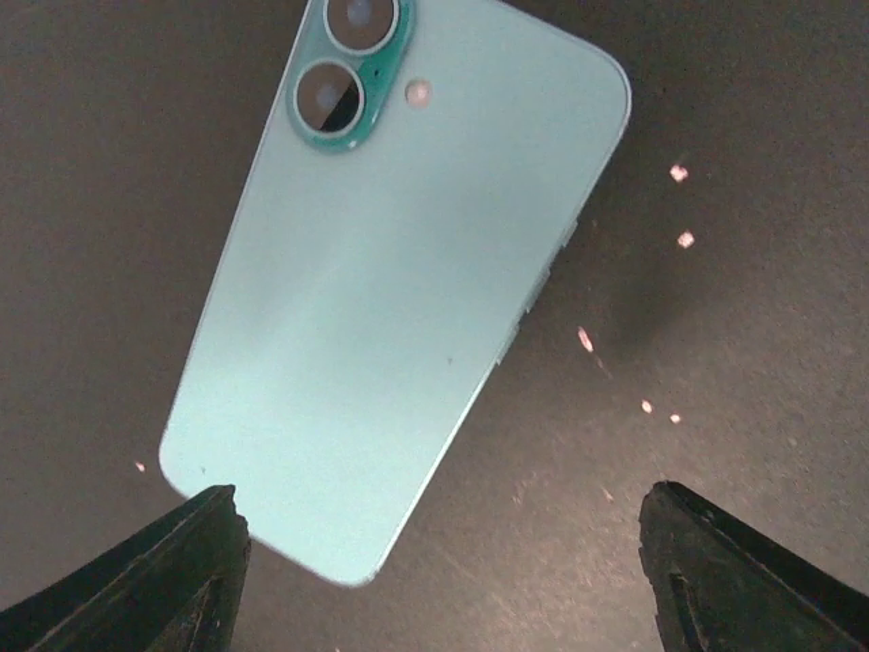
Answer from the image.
Tell me whether the hand should shift up or down, as the wrist camera sees it, to point at the phone case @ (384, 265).

up

Camera-to-phone case range? A rough figure will do.

12 centimetres

Which way is the phone case from the gripper, left or right?

left

